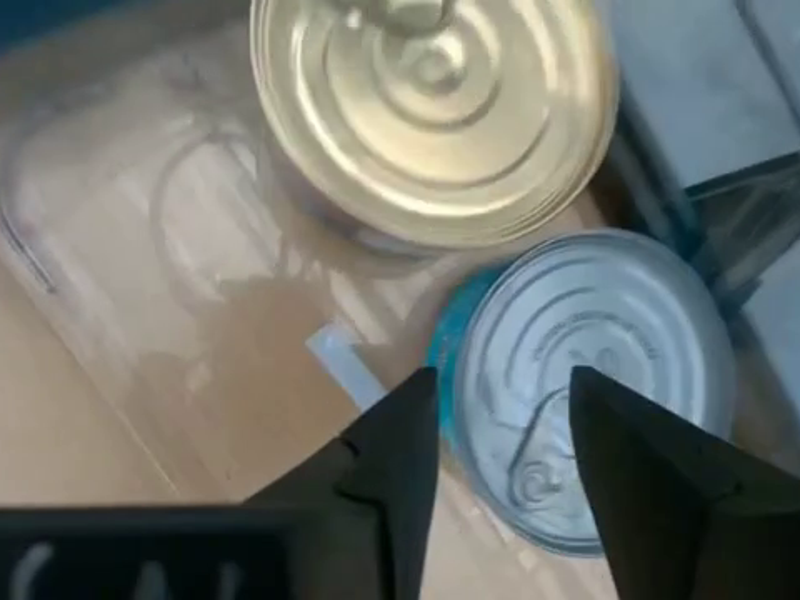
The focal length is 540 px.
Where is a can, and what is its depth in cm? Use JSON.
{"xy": [600, 302], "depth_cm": 14.7}
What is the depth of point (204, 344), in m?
0.145
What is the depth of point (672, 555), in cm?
6.7
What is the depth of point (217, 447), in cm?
14.5
